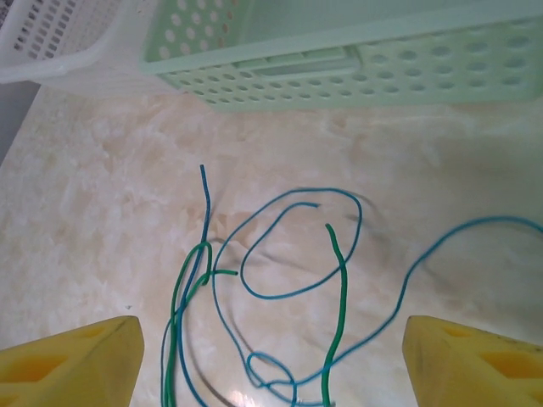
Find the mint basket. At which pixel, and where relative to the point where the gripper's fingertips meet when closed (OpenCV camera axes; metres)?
(357, 68), offset (0.046, -0.110, 0.085)

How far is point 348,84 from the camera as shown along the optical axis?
7.94 inches

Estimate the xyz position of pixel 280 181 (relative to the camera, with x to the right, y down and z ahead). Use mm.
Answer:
(6, -19, 249)

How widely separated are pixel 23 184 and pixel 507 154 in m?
0.573

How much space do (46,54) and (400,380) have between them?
1.603ft

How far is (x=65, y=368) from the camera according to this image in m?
0.064

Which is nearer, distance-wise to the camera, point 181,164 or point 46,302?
point 181,164

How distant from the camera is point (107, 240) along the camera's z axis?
0.336 m

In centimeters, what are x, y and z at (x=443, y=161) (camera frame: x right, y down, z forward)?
(10.0, -2.7, 19.4)

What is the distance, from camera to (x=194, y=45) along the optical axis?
275 mm

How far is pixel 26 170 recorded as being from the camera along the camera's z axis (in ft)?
1.594

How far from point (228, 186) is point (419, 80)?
0.516 ft

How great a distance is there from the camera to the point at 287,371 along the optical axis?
20.4 cm

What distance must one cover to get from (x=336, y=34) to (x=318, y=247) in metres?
0.124

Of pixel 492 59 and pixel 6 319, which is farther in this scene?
pixel 6 319

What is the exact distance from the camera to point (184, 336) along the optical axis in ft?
0.826

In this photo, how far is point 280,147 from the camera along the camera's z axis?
10.16 inches

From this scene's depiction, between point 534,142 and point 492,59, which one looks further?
point 534,142
